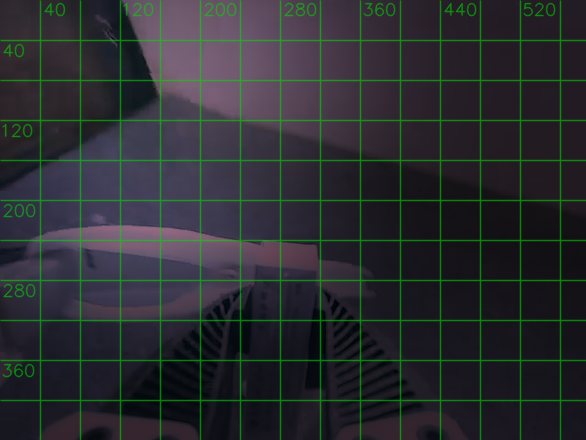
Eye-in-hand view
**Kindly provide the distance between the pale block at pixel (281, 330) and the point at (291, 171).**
45.8cm.

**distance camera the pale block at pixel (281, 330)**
12.0cm.

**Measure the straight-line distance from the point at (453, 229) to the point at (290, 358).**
37.7cm.

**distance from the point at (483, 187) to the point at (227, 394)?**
47.7cm.

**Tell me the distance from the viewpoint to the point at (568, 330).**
35.7cm.

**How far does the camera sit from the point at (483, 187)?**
50.5cm.

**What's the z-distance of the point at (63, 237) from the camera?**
17.6cm.

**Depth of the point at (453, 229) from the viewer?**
46.0cm.

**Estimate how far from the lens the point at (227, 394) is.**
9.6cm.

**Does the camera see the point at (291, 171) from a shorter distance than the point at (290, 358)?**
No.

